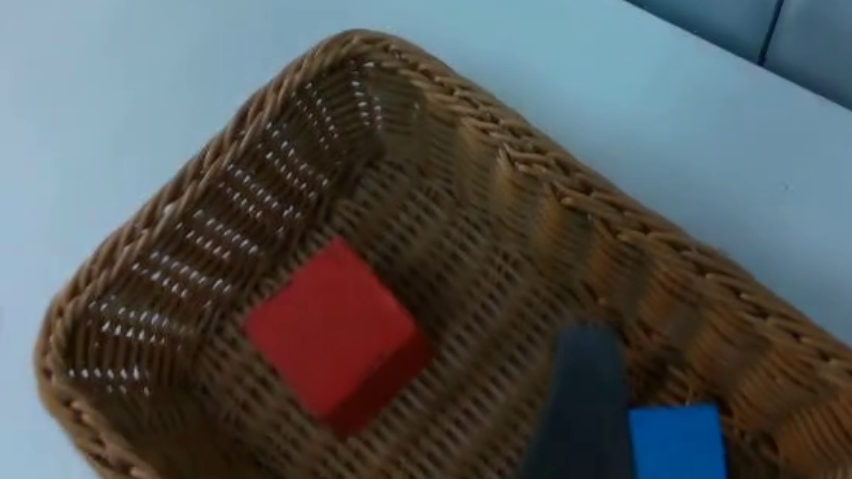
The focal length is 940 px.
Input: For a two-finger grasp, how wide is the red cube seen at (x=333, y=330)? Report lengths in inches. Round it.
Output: About 2 inches.
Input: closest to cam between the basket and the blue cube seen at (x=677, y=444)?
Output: The blue cube.
